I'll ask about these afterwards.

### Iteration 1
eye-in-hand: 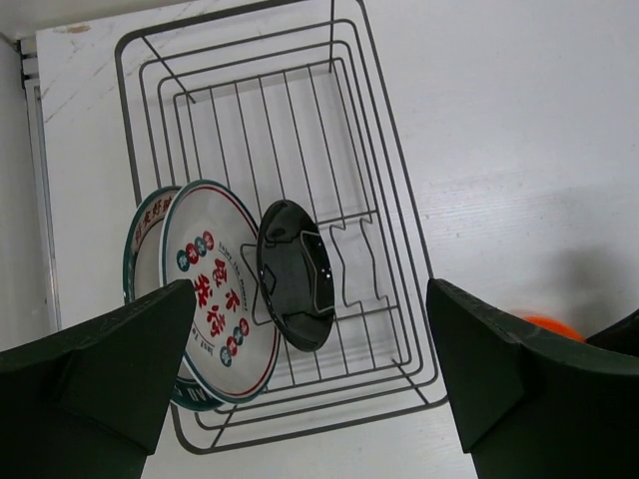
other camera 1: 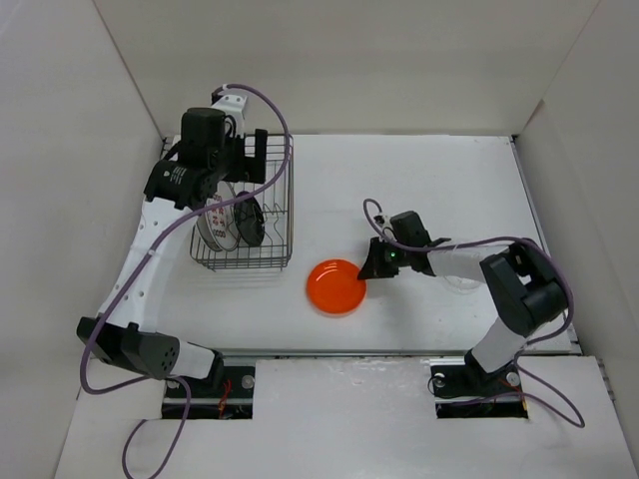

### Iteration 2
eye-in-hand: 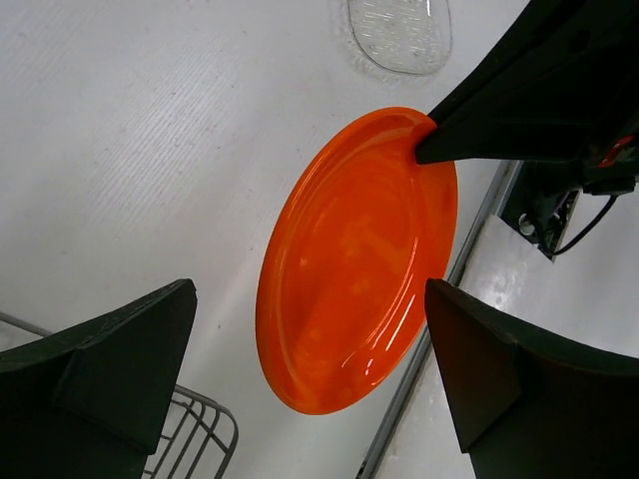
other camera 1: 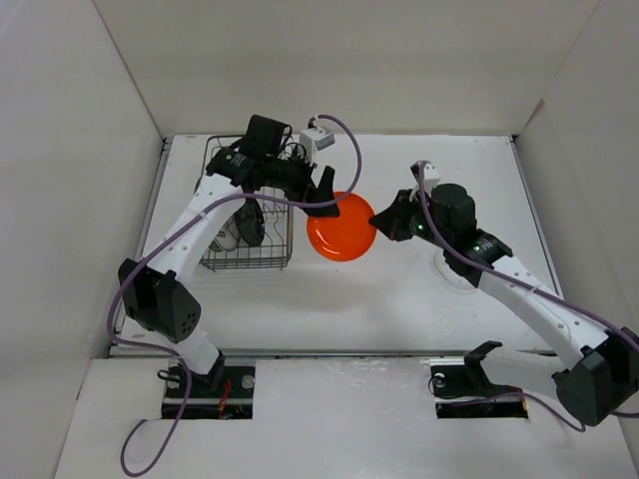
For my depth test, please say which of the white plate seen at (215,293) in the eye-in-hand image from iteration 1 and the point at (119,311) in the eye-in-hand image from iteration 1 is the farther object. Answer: The white plate seen at (215,293) in the eye-in-hand image from iteration 1
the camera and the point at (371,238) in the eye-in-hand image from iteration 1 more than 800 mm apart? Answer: No
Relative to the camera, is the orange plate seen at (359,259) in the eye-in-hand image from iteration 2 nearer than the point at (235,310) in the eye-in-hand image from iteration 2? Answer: Yes
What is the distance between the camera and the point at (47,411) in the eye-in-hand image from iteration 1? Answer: ~73 mm
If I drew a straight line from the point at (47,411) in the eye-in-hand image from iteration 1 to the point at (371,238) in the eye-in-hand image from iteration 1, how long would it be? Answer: ~404 mm
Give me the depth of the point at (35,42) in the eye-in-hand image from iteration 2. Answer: ~326 mm
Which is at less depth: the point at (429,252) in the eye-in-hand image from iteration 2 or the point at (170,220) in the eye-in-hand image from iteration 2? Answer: The point at (429,252) in the eye-in-hand image from iteration 2
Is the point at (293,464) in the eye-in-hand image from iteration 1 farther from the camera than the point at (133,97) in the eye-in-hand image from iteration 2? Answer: Yes
